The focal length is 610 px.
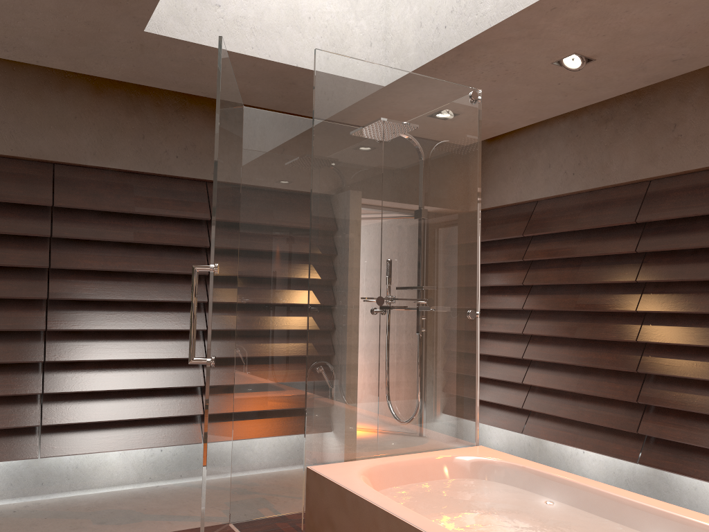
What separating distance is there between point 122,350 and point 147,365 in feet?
0.66

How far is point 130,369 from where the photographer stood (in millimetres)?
3987

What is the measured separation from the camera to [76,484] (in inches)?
154

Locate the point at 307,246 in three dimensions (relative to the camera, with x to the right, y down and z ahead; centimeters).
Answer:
(-27, -11, 347)

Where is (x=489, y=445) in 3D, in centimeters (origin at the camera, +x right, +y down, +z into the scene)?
(115, 153, 524)

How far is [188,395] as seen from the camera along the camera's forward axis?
4.16 meters

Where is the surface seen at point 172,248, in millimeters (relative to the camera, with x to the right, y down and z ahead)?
(-1238, -120, 4182)

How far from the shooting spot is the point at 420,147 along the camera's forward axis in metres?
2.79

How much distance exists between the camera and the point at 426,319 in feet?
9.06

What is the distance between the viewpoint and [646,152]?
13.0 feet

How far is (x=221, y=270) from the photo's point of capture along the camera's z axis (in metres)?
2.60

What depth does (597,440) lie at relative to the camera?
4.13 m

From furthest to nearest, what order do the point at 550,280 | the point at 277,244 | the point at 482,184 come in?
the point at 482,184 → the point at 550,280 → the point at 277,244

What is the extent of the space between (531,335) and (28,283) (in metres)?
3.54

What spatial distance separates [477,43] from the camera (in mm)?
3162

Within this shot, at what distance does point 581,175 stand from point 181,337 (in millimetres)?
3034

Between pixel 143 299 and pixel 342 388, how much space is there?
6.50 ft

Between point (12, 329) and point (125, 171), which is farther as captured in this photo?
point (125, 171)

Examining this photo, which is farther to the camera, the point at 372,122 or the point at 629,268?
the point at 629,268

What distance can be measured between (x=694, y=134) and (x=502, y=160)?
1651 mm

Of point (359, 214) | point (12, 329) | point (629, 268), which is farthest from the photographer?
point (629, 268)

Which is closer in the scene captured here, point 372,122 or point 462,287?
point 372,122

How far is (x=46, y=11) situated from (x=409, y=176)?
1.90 metres
